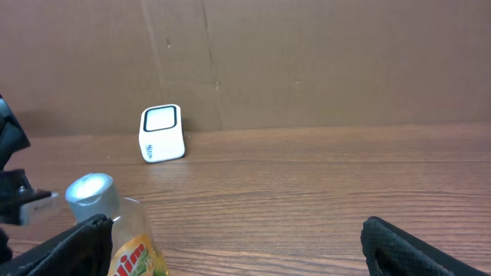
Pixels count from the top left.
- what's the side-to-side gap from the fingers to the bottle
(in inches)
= 4.1 left
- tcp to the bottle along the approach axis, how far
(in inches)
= 2.6
